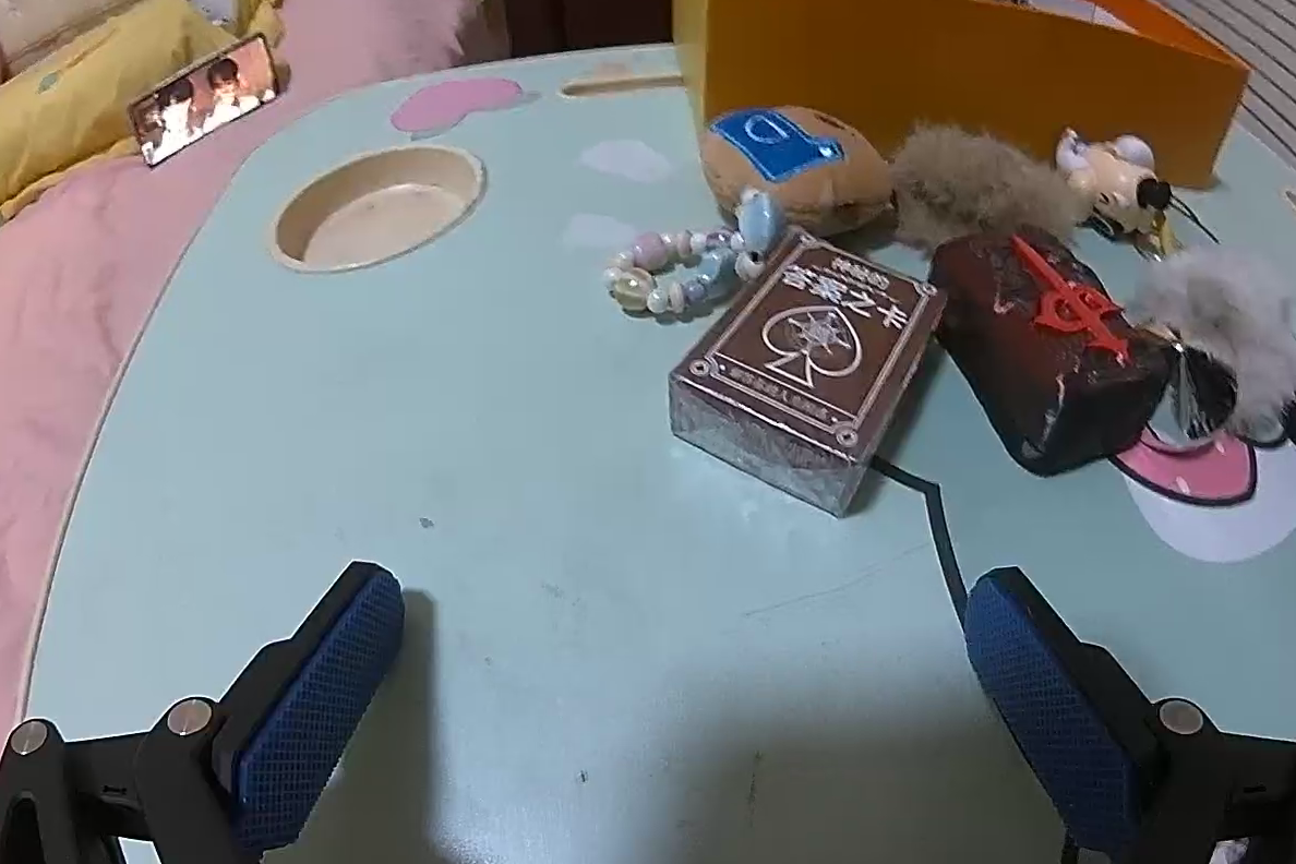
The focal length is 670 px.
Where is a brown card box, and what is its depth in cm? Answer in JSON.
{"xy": [801, 361], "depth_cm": 12.7}
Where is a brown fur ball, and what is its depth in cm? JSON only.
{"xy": [981, 187], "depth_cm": 16.3}
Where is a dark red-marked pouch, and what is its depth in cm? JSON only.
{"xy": [1046, 334], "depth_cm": 12.6}
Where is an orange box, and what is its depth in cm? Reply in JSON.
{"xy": [948, 61], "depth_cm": 19.1}
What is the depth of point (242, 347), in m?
0.16
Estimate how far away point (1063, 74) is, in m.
0.19
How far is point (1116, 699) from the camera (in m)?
0.07
